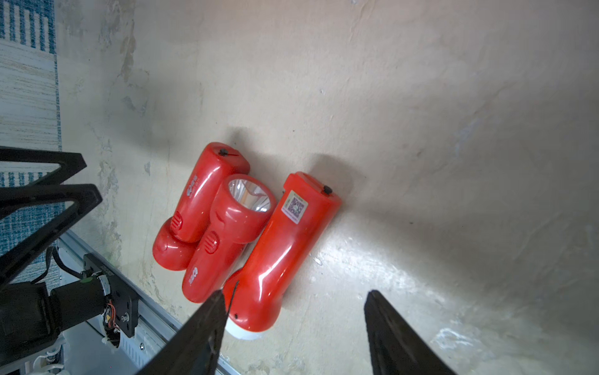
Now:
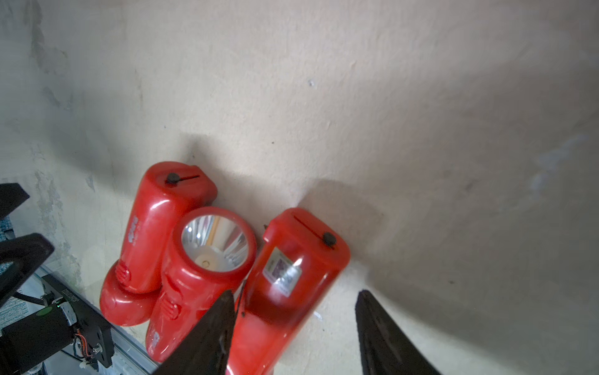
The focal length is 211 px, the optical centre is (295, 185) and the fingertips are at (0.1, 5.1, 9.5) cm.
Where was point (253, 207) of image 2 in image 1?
[275, 178]
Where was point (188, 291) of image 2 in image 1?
[231, 221]
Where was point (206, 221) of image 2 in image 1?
[244, 181]
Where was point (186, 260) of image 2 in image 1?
[232, 199]
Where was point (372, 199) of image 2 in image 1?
[359, 166]
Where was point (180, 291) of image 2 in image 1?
[225, 222]
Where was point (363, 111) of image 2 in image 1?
[354, 108]
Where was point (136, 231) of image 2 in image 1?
[194, 186]
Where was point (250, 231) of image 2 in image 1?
[271, 195]
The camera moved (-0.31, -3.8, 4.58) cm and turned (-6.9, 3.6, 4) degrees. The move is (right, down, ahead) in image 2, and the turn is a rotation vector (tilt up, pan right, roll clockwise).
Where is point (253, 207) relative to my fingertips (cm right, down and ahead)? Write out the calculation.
Same point in image 1: (275, 178)
Lens distortion: small
Without the rotation = (275, 178) rotated by (6.9, -3.6, -4) degrees = (260, 154)
Parallax in y = 154 - 207 = -53 px
Pixels from centre = 154 - 185 = -31 px
Depth = (focal length × move down - pixels from centre × move ahead) / parallax = (211 × (-3.8) - (-31) × 4.58) / (-53) = (-801.8 - (-141.98)) / (-53) = -659.82 / (-53) = 12.4 cm
Right of the camera = (x - centre x) × depth / focal length = (253 - 295) × 12.4 / 211 = -2.5 cm
Down from the camera = (y - centre y) × depth / focal length = (207 - 185) × 12.4 / 211 = 1.3 cm
Offset = (right, down, depth) - fingertips = (-2.5, 1.3, 12.4) - (0.1, 5.1, 9.5) = (-2.6, -3.8, 2.9) cm
Between the fingers? no
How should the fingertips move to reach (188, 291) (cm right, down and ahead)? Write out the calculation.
Same point in image 1: (231, 221)
Lens distortion: small
Without the rotation = (231, 221) rotated by (6.9, -3.6, -4) degrees = (219, 201)
Parallax in y = 201 - 291 = -90 px
Pixels from centre = 201 - 185 = 16 px
Depth = (focal length × move down - pixels from centre × move ahead) / parallax = (211 × (-3.8) - 16 × 4.58) / (-90) = (-801.8 - 73.28) / (-90) = -875.08 / (-90) = 9.7 cm
Right of the camera ≈ -5.0 cm
Down from the camera ≈ 4.5 cm
Offset = (right, down, depth) - fingertips = (-5.0, 4.5, 9.7) - (0.1, 5.1, 9.5) = (-5.1, -0.6, 0.2) cm
Between the fingers? no
